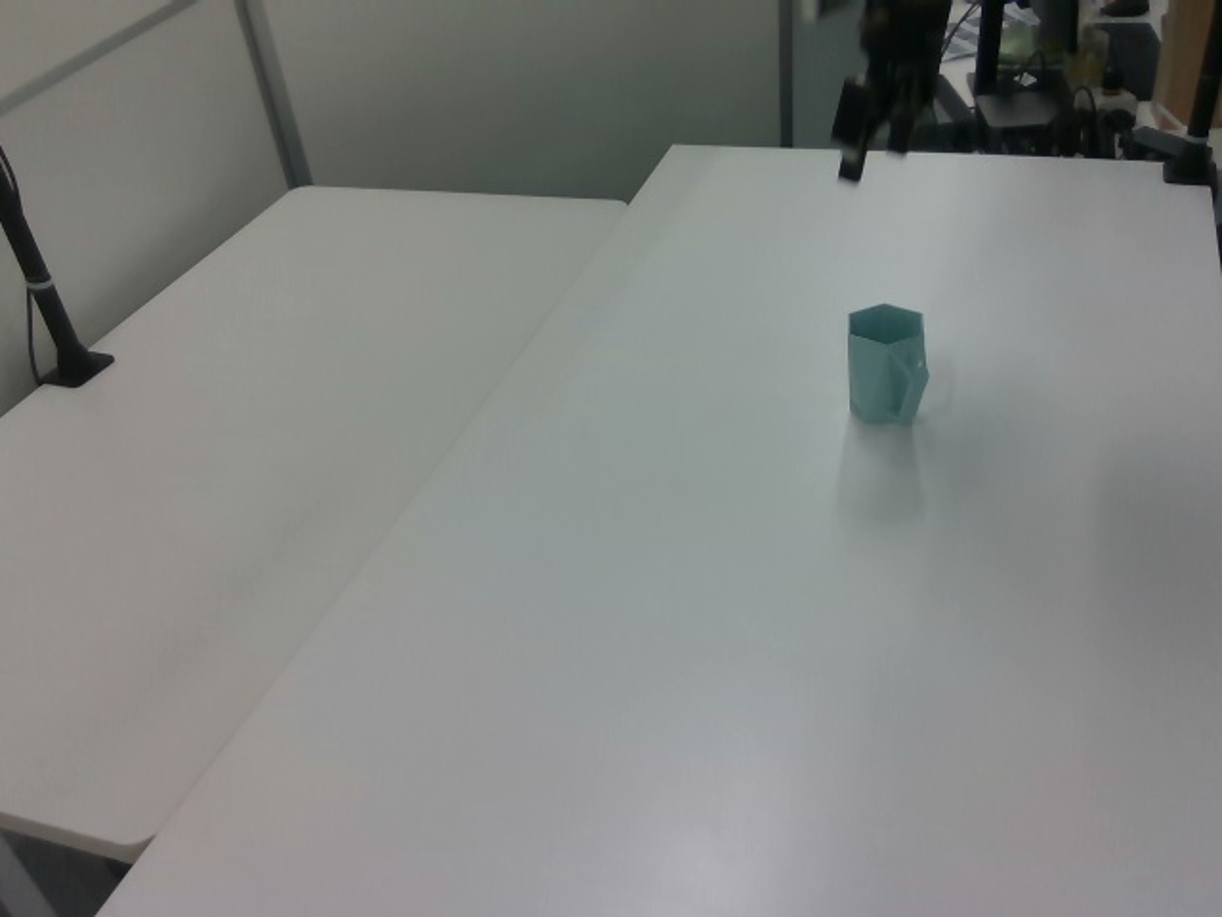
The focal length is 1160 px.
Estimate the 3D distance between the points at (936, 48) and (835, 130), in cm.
11.2
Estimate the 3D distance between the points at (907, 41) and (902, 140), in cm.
14.2
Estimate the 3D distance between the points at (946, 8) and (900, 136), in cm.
15.3
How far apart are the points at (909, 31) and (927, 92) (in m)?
0.124
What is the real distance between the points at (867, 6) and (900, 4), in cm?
3.3
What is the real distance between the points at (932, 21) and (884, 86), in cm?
6.7
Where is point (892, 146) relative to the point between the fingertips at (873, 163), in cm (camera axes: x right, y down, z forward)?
2.5, -2.4, 2.6
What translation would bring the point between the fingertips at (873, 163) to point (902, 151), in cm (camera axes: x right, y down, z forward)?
3.4, -1.7, 2.2
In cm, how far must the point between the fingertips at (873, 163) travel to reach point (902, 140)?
4.5
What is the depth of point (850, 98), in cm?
105.0
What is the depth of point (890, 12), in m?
1.033
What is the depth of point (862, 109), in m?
1.044
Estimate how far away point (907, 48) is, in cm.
103.3
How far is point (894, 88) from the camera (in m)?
1.067
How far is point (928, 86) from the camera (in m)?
1.133
